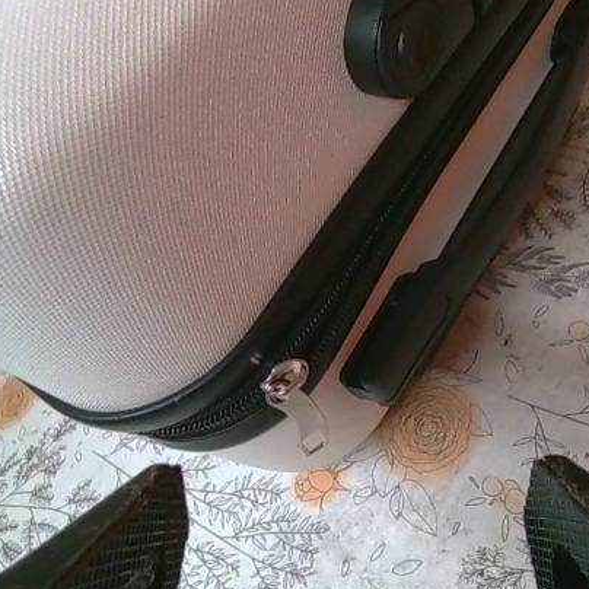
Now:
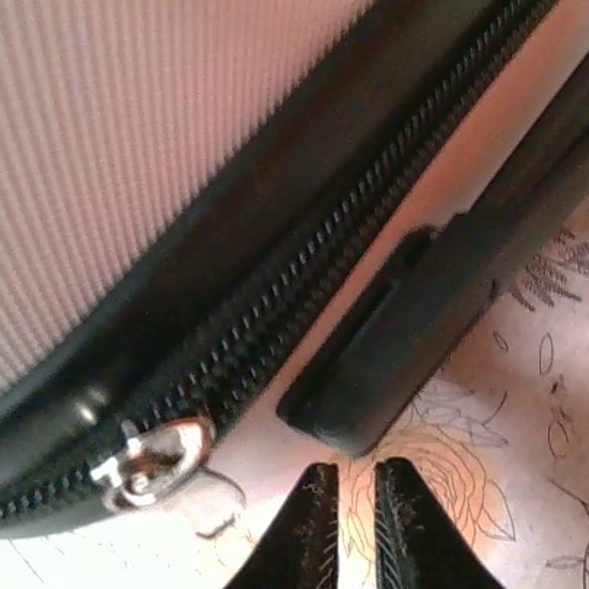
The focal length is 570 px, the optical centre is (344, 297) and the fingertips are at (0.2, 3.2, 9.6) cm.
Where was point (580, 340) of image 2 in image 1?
[519, 311]
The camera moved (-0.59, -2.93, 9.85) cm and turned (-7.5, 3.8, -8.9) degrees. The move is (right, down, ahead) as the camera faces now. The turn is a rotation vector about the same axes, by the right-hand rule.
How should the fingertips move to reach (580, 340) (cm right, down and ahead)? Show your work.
In image 1: (519, 311)
Lens distortion: small
With the camera's turn undone = (519, 311) rotated by (7.5, -3.8, 8.9) degrees = (480, 261)
Parallax in x = 480 - 580 = -100 px
Pixels from centre = 480 - 344 = 136 px
Depth = (focal length * move right - pixels from centre * move ahead) / parallax = (570 * (-0.59) - 136 * 9.85) / (-100) = (-336.3 - 1339.6) / (-100) = -1675.9 / (-100) = 16.8 cm
Right of the camera = (x - centre x) * depth / focal length = (580 - 344) * 16.8 / 570 = 7.0 cm
Down from the camera = (y - centre y) * depth / focal length = (340 - 297) * 16.8 / 570 = 1.3 cm
From the fingertips = (right, down, depth) - fingertips = (7.0, 1.3, 16.8) - (0.2, 3.2, 9.6) = (6.8, -1.9, 7.2) cm
Between the fingers? no
